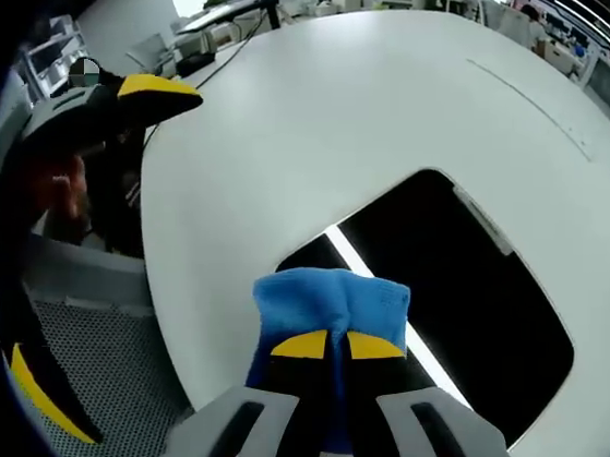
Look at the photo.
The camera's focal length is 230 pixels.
the surface at [210, 228] or the cloth at [332, 303] nearer camera: The cloth at [332, 303].
range offset the surface at [422, 107] behind the surface at [266, 335]: 9.3 cm.
the surface at [371, 100] z distance from camera: 22.8 cm.
nearer item, the surface at [136, 260] vs the surface at [218, 91]: The surface at [136, 260].
point-to-point distance the surface at [371, 100]–the cloth at [332, 303]: 22.4 cm.
